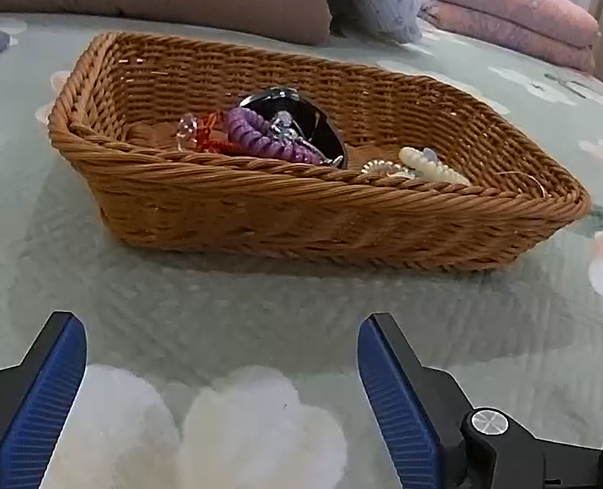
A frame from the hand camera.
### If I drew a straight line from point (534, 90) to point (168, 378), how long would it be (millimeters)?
892

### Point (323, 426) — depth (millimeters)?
181

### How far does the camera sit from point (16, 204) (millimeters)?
234

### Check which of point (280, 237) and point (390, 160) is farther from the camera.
point (390, 160)

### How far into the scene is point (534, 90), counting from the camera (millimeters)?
852

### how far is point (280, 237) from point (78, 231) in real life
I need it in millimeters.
99

